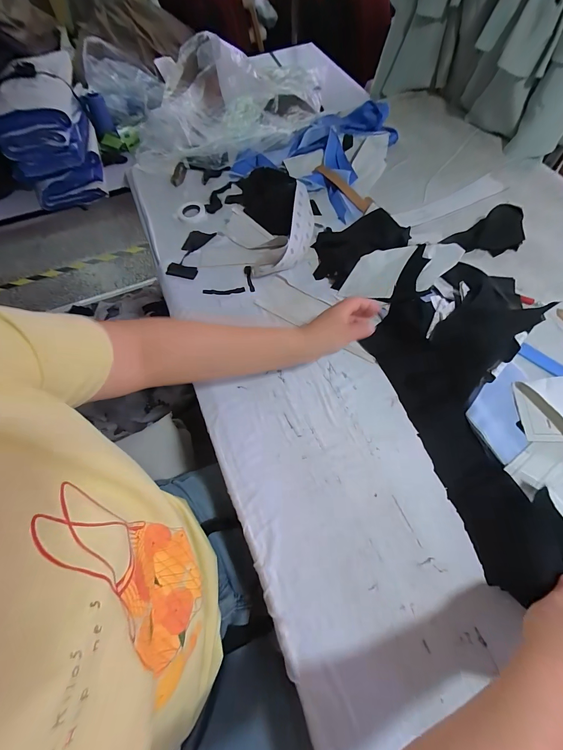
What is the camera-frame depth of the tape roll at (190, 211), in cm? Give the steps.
Opposite edges: (177, 212), (206, 212)
True size parallel to the image plane ≈ 6.3 cm
Apparent size = 206 - 177 = 29 px
Focal length ≈ 300 px
Distance = focal length · true size / apparent size = 300 · 6.3 / 29 = 65.2 cm
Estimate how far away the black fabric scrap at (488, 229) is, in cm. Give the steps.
Opposite edges: (440, 243), (522, 210)
True size parallel to the image plane ≈ 17.0 cm
Apparent size = √((522 - 440)² + (243 - 210)²) = 88 px
Distance = focal length · true size / apparent size = 300 · 17.0 / 88 = 58.0 cm
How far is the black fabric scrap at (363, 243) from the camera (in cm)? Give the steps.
Opposite edges: (313, 275), (395, 221)
True size parallel to the image plane ≈ 18.7 cm
Apparent size = √((395 - 313)² + (275 - 221)²) = 98 px
Distance = focal length · true size / apparent size = 300 · 18.7 / 98 = 57.2 cm
